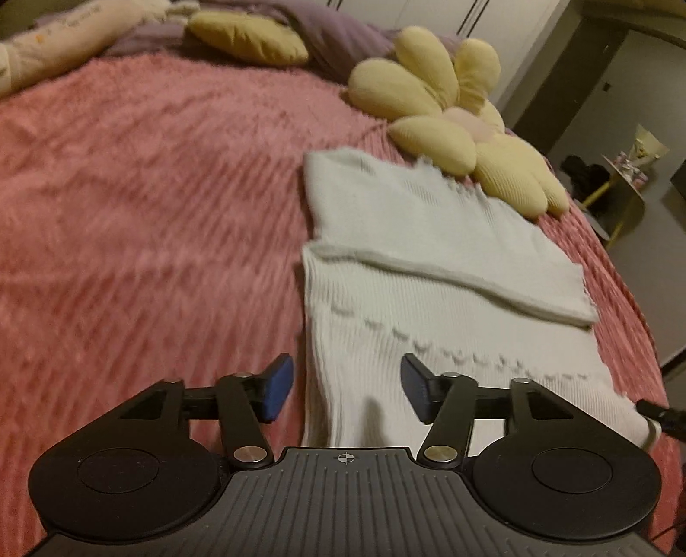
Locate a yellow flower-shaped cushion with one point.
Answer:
(456, 122)

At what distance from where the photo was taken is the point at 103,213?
220 millimetres

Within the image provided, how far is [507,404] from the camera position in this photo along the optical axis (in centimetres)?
8.5

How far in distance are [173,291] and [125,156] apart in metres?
0.19

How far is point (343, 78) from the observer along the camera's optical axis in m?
0.63

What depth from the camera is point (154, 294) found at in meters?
0.20

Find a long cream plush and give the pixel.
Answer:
(63, 44)

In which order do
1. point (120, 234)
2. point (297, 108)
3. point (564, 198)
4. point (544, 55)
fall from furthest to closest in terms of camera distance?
1. point (544, 55)
2. point (564, 198)
3. point (297, 108)
4. point (120, 234)

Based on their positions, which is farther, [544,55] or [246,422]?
[544,55]

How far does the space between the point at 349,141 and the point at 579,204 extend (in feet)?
6.99

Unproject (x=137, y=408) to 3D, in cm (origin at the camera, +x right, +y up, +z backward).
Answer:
(-6.0, -3.8, -7.5)

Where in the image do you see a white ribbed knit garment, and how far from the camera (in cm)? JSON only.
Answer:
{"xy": [413, 273], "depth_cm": 29.0}

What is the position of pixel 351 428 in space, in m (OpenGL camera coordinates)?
(0.005, -0.085, -0.171)

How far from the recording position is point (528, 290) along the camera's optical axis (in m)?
0.35

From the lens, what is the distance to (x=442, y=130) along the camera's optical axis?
46.6 centimetres

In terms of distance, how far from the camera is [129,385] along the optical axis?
0.15 m

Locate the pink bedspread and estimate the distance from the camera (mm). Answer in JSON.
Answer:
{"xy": [149, 204], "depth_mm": 246}

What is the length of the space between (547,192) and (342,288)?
539 millimetres

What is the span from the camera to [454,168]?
46.7 cm

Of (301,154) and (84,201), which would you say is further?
(301,154)

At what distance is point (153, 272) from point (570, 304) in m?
0.47
